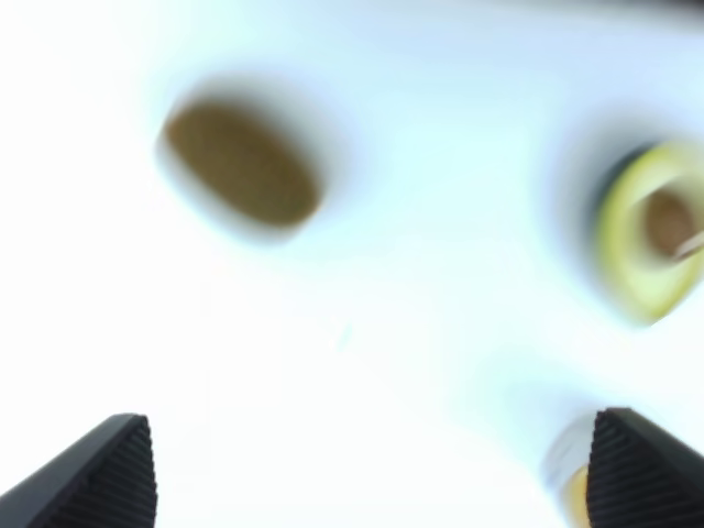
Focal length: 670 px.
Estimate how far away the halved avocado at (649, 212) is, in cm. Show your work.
Real size ~ 8.8 cm
Edges: (649, 149), (649, 321)
Size in the image = 321 - 149 = 172 px
Distance from the camera = focal length * real size / size in the image = 670 * 8.8 / 172 = 34.3 cm
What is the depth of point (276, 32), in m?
0.325
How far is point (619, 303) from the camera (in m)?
0.347
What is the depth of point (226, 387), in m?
0.356
